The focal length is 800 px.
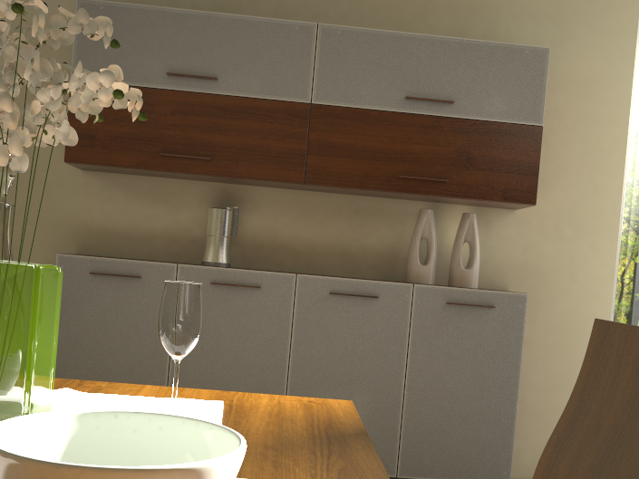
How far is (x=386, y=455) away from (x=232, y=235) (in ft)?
4.38

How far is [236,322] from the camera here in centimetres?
391

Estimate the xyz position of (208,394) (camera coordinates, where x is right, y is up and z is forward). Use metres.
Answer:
(-0.23, -0.32, 1.63)

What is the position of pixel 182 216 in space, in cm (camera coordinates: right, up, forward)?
(-72, 12, 426)

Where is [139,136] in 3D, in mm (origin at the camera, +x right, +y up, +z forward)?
(-868, 496, 3917)

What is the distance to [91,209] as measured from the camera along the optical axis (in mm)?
4235

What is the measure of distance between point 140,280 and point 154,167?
55cm

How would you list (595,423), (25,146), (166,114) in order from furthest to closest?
(166,114), (595,423), (25,146)

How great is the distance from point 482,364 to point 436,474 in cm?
59

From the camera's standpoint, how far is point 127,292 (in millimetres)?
3894

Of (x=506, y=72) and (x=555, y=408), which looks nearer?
(x=506, y=72)

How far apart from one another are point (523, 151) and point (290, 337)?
4.84 ft

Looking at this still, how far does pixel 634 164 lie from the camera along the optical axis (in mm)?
4489

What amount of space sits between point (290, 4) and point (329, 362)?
1.90 meters

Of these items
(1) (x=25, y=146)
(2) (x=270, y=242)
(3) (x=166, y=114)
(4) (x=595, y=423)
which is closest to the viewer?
(1) (x=25, y=146)

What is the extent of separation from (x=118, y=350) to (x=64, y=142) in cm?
293

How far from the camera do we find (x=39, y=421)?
788 mm

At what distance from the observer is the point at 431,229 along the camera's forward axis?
13.5 feet

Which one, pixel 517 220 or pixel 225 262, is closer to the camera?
pixel 225 262

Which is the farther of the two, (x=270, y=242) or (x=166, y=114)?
(x=270, y=242)

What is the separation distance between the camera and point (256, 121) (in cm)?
394

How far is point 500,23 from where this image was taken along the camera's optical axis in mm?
4360

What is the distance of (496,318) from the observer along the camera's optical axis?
397cm
